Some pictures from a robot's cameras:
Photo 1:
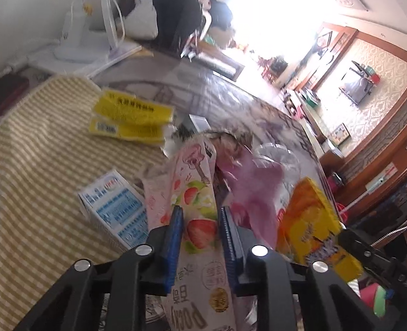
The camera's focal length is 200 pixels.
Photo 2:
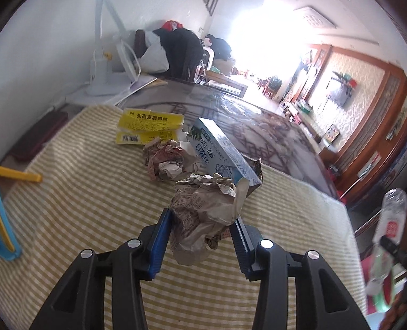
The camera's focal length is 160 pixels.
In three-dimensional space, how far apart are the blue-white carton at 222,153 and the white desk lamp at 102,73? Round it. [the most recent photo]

I get 41 cm.

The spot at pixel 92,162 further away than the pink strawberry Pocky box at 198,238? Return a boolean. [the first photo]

True

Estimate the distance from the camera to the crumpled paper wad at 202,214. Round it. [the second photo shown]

It's 10 cm away.

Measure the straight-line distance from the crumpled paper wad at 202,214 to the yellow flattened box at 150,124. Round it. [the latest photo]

Just about 21 cm.

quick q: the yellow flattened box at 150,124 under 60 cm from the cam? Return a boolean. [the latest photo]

True

